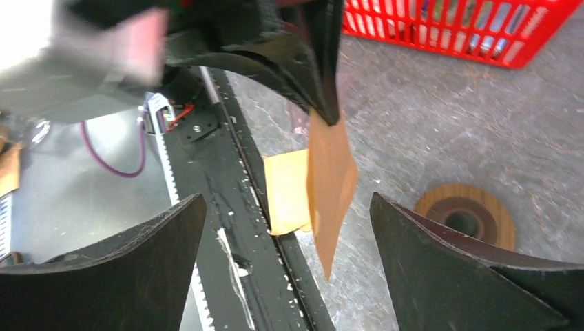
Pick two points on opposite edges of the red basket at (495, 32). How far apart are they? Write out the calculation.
True size ~ 24.1 cm
Edge pixels: (348, 34), (552, 34)
Size in pixels = 552 - 348 = 204 px
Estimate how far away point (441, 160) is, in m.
0.354
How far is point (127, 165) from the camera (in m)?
0.515
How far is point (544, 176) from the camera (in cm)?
31.5
